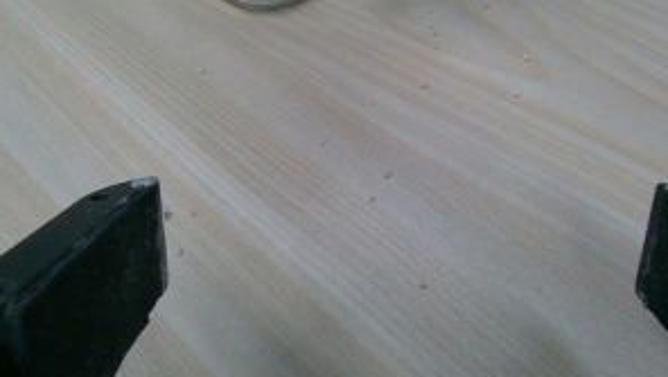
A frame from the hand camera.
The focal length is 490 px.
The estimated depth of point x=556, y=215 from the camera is 5 in.
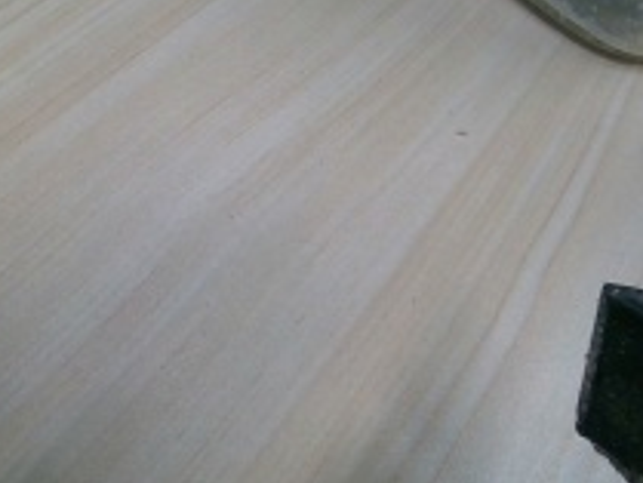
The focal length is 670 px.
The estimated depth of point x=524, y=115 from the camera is 7 in.
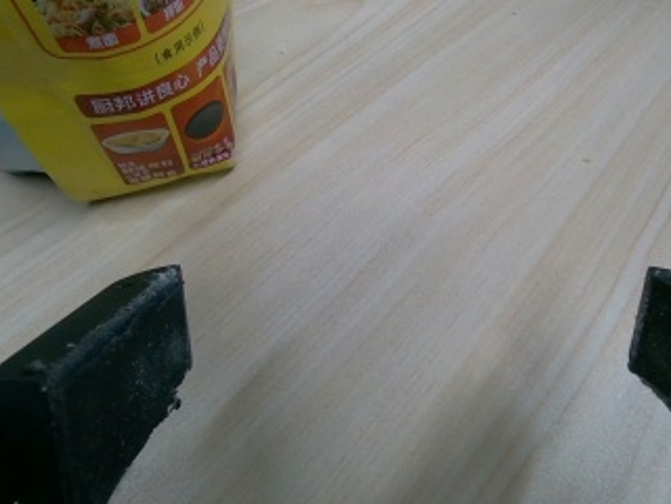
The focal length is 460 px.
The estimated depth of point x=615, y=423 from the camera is 4 in.
